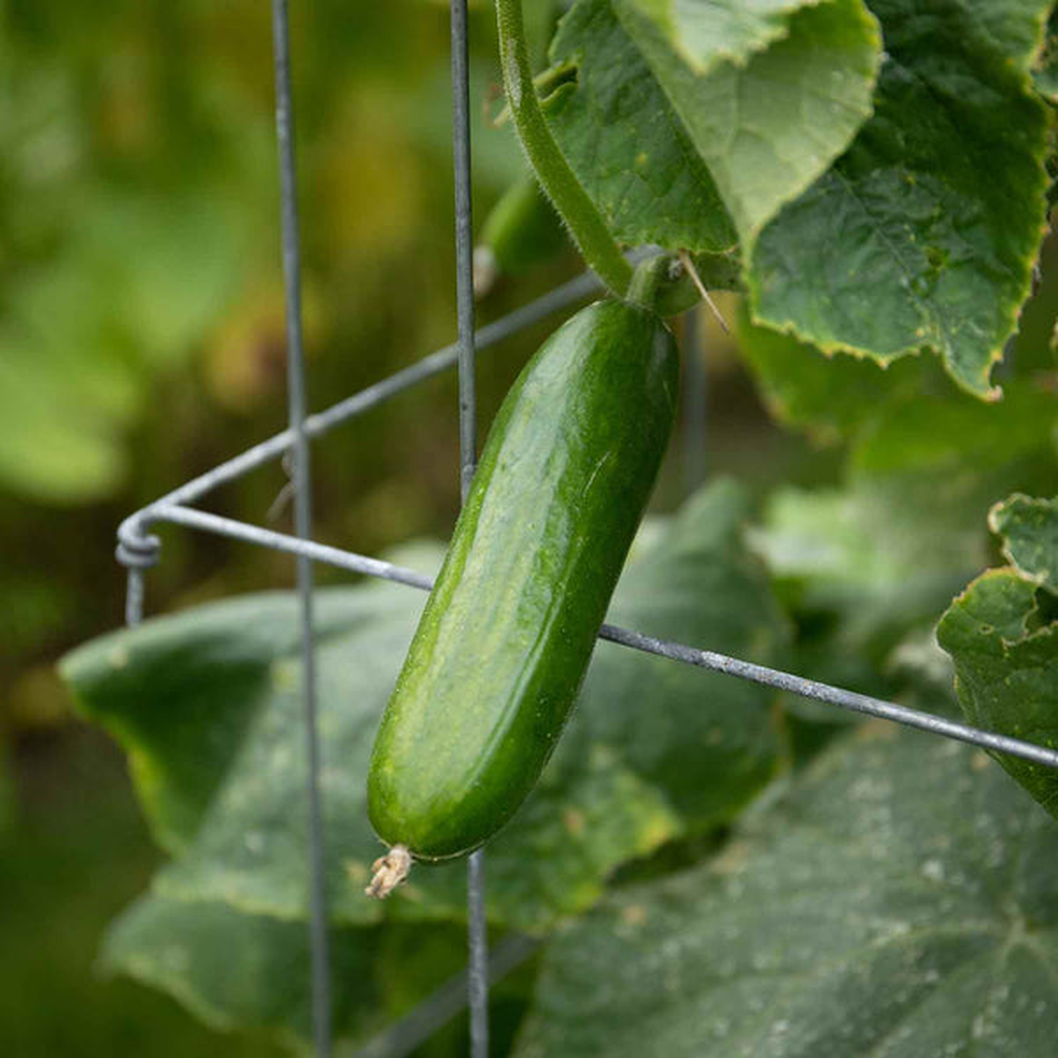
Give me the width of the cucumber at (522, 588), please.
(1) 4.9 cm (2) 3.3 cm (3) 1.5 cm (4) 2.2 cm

(2)

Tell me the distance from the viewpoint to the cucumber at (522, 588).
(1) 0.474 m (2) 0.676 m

(1)

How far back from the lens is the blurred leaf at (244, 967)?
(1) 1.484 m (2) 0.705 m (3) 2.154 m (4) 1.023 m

(2)

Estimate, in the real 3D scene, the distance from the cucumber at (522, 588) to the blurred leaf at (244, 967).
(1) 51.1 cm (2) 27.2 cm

(2)

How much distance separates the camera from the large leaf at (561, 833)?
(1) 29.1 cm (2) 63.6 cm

(2)

